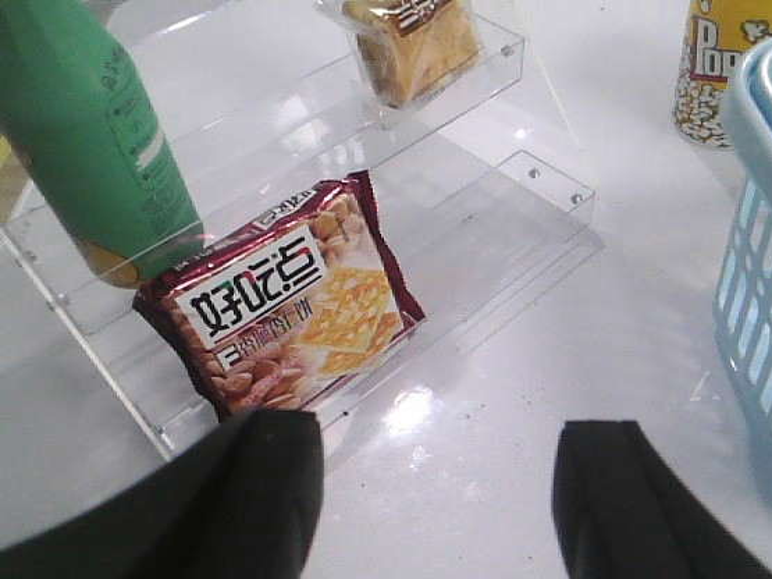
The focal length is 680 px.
**If only the right half of the picture were blacked out, would the green bottle at pixel column 78, row 121 be mostly blacked out too?**
no

**If the green bottle at pixel column 78, row 121 were exchanged with the red snack pack at pixel column 295, row 305, would the green bottle at pixel column 78, row 121 have to travel rightward in the camera's view?**
yes

**Which is safer from a crop that removes the top part of the photo, the red snack pack at pixel column 295, row 305 or the green bottle at pixel column 78, row 121?**
the red snack pack

